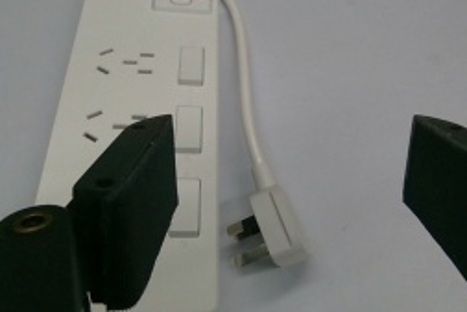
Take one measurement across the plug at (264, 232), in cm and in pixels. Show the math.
True span: about 3.3 cm
Edges: (255, 194), (272, 262)
Apparent span = sqrt((272 - 255)^2 + (262 - 194)^2) = 70 px
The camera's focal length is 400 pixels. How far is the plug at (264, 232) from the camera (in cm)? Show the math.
Distance from the camera = focal length * true span / apparent span = 400 * 3.3 / 70 = 18.9 cm
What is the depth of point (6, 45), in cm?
25.4
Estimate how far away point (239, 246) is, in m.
0.210
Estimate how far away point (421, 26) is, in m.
0.323
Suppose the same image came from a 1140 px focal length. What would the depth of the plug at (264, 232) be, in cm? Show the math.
Distance from the camera = focal length * true span / apparent span = 1140 * 3.3 / 70 = 53.7 cm
